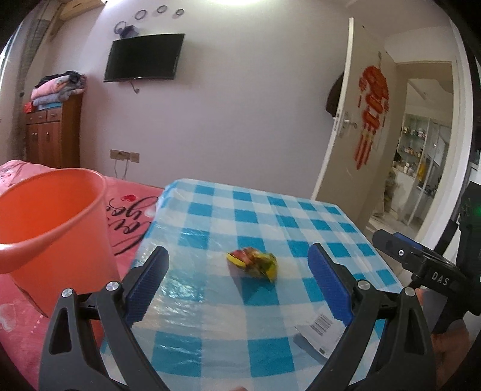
[INFO] the surface at (216, 310) depth (from camera): 22cm
[INFO] farthest of the blue-and-white checked table near (270, 217) and the open white door near (336, 127): the open white door
[INFO] estimated depth of the surface at (192, 70): 123cm
[INFO] range the blue-and-white checked table near (270, 217) to the open white door near (336, 127): 99cm
[INFO] straight-line distance the surface at (249, 63) to the surface at (216, 310): 159cm
[INFO] depth at the surface at (119, 127): 139cm
[INFO] depth to the surface at (249, 63): 122cm
[INFO] estimated depth of the surface at (134, 170): 158cm
